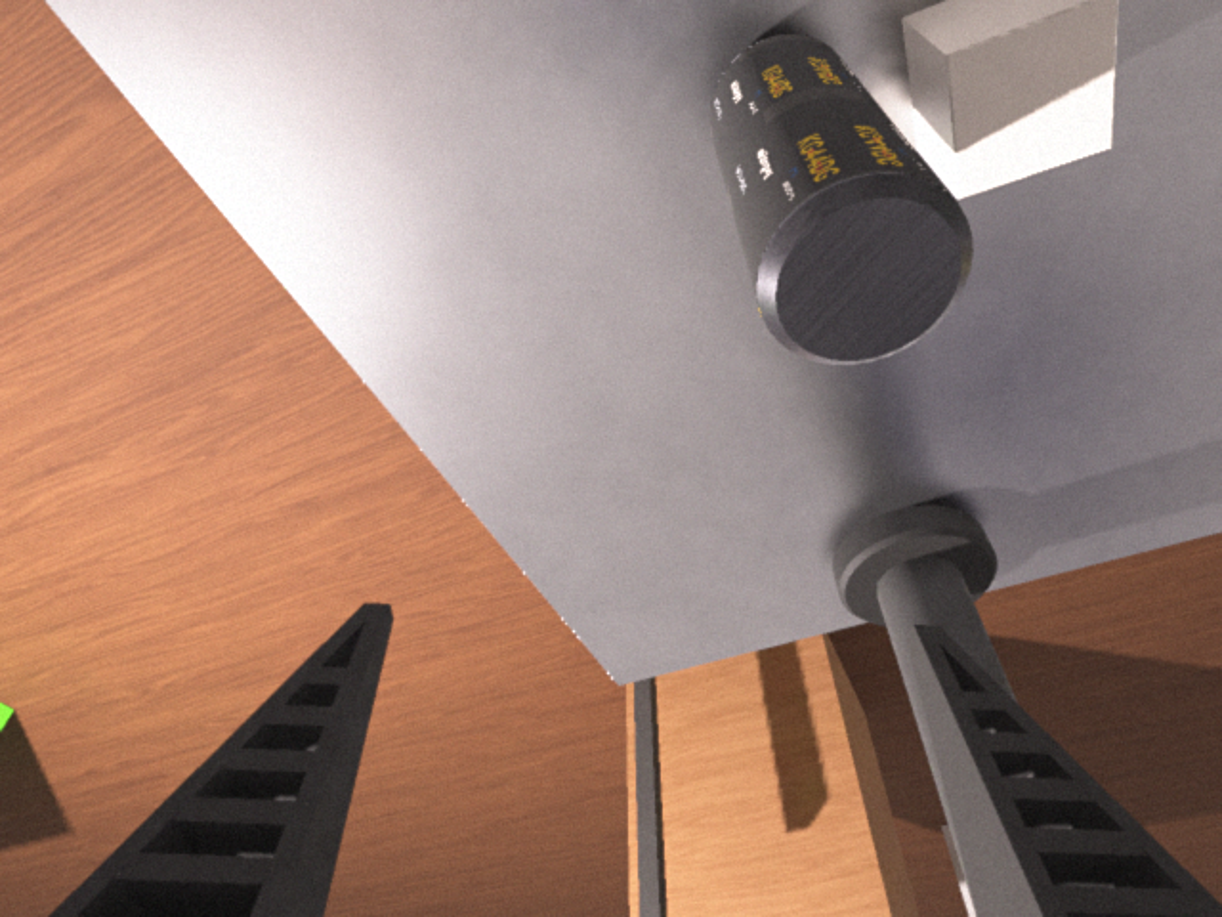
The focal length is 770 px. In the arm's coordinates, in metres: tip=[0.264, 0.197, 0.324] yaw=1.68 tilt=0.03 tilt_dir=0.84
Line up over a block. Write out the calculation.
Block: pixel (1011, 86)
Where the gripper would land: (629, 140)
Error right in the picture ≈ 0.116 m
Error up in the picture ≈ 0.038 m
Picture right, in the arm's axes = (cos(yaw), sin(yaw)) = (cos(1.68), sin(1.68)) = (-0.109, 0.994)
Picture up, in the arm's axes = (-sin(yaw), cos(yaw)) = (-0.994, -0.109)
Move = error right × picture right + error up × picture up = 0.116 × (-0.109, 0.994) + 0.038 × (-0.994, -0.109) = (-0.050, 0.111) m
Goal = tip + move = (0.264, 0.197) + (-0.050, 0.111) = (0.214, 0.308) m
Distance to move = √((-0.050)² + 0.111²) = 0.122 m
Lined up already (within 0.02 m)? 0.122 ≥ 0.02, so no
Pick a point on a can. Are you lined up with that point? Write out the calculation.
Can: pixel (833, 207)
Where the gripper would land: (629, 140)
Error right in the picture ≈ 0.043 m
Error up in the picture ≈ 0.034 m (measured parallel to the ground, though from here the point appears below the landing spot)
Picture right, in the arm's axes = (cos(yaw), sin(yaw)) = (cos(1.68), sin(1.68)) = (-0.109, 0.994)
Picture up, in the arm's axes = (-sin(yaw), cos(yaw)) = (-0.994, -0.109)
Move = error right × picture right + error up × picture up = 0.043 × (-0.109, 0.994) + 0.034 × (-0.994, -0.109) = (-0.038, 0.039) m
Goal = tip + move = (0.264, 0.197) + (-0.038, 0.039) = (0.226, 0.236) m
Distance to move = √((-0.038)² + 0.039²) = 0.054 m
Lined up (within 0.02 m)? 0.054 ≥ 0.02, so no
